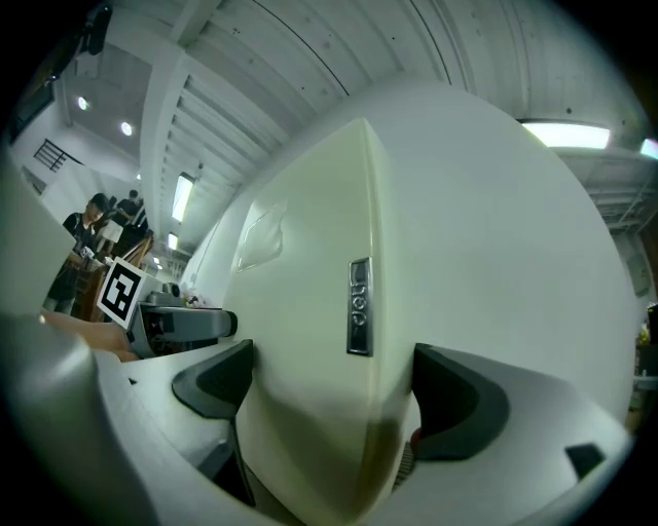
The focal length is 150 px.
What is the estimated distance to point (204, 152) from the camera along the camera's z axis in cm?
131.7

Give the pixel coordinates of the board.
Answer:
[308, 307]

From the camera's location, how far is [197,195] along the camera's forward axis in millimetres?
1914

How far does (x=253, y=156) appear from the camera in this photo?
142.3cm

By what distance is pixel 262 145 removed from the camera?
1.313 metres

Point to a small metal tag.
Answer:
[358, 305]

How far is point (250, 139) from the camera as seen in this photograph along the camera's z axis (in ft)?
4.069
